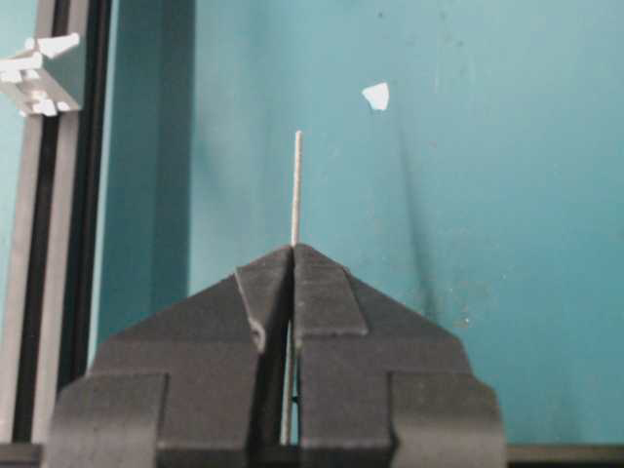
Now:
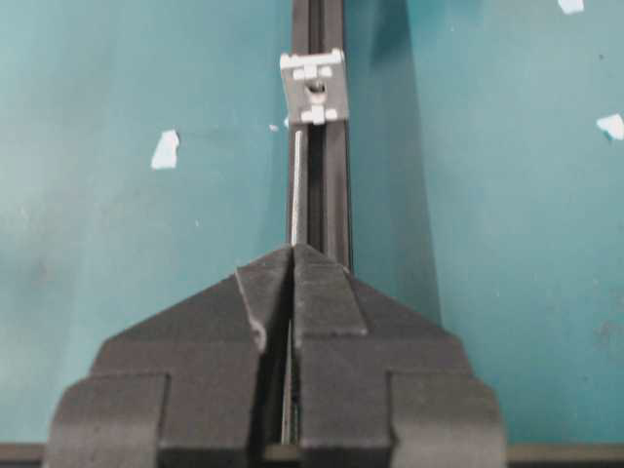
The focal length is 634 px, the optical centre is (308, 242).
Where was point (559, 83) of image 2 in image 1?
[334, 46]
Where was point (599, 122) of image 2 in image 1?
[364, 91]
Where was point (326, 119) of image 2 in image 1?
[58, 110]
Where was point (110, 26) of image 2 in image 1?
out of view
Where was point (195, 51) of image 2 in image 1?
out of view
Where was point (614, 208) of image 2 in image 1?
[363, 185]
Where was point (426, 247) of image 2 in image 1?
[184, 226]
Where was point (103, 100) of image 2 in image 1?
out of view
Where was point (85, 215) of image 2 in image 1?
out of view
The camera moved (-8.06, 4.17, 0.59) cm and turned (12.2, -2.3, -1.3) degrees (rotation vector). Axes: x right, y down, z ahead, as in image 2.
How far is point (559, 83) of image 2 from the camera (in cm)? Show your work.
Same point in image 1: (334, 46)
Lens distortion: small
With the camera's turn undone = (334, 46) rotated by (-12.2, 2.3, 1.3) degrees = (361, 187)
Shift in x = 361 - 559 = -198 px
Pixels from centre = 361 - 308 = 53 px
Depth = (focal length * move right - pixels from centre * move ahead) / shift = (634 * (-8.06) - 53 * 0.59) / (-198) = (-5110.04 - 31.27) / (-198) = -5141.31 / (-198) = 26.0 cm
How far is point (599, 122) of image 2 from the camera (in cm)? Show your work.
Same point in image 1: (364, 91)
Lens distortion: small
With the camera's turn undone = (364, 91) rotated by (-12.2, 2.3, 1.3) degrees = (390, 230)
Shift in x = 390 - 599 = -209 px
Pixels from centre = 390 - 308 = 82 px
Depth = (focal length * move right - pixels from centre * move ahead) / shift = (634 * (-8.06) - 82 * 0.59) / (-209) = (-5110.04 - 48.38) / (-209) = -5158.42 / (-209) = 24.7 cm
